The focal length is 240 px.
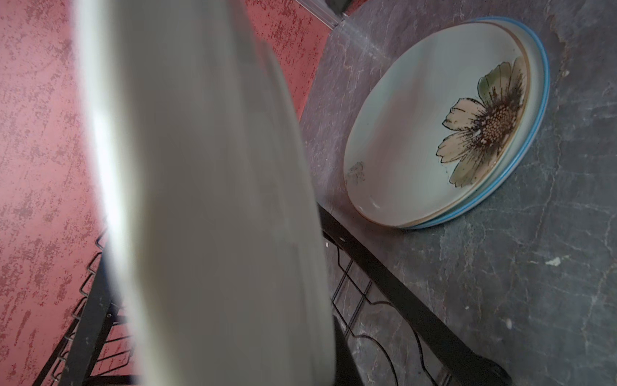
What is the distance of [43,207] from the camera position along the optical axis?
445 mm

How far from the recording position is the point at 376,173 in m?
0.299

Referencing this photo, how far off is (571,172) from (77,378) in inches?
16.92

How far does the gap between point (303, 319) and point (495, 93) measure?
0.231 metres

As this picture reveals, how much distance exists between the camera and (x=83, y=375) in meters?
0.229

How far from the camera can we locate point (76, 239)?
1.547 feet

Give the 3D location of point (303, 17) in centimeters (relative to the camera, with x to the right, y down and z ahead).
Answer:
(-1.4, -42.5, 63.5)

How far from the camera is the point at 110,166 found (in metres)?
0.056

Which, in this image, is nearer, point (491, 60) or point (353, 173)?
point (491, 60)

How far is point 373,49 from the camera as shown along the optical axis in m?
0.423

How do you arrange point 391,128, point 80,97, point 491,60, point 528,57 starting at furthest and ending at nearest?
point 80,97, point 391,128, point 491,60, point 528,57

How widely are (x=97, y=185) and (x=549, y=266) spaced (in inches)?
25.72

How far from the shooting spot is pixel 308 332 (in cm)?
6.7

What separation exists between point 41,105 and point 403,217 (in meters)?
0.621

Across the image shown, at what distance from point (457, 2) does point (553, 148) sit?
0.219 meters

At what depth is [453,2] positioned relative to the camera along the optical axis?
30.0 cm

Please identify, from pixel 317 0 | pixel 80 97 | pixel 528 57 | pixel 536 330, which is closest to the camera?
pixel 536 330

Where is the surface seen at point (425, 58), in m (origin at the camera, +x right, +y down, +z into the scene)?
(0.131, -0.142, 0.279)

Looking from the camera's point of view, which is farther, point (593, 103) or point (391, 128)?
point (391, 128)

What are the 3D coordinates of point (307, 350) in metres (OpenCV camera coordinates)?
(0.000, 0.039, 0.066)

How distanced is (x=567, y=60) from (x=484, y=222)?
126 millimetres

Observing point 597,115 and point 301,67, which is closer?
point 597,115

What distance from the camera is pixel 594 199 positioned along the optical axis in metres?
0.151
